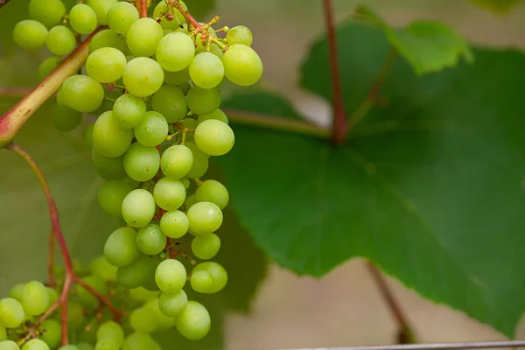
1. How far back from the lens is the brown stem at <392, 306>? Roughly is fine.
21 inches
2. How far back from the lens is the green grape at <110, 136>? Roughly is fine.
12 inches
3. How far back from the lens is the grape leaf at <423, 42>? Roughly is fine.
18 inches
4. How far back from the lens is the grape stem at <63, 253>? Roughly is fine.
13 inches
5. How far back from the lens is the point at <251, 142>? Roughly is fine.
19 inches
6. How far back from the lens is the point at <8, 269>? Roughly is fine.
17 inches
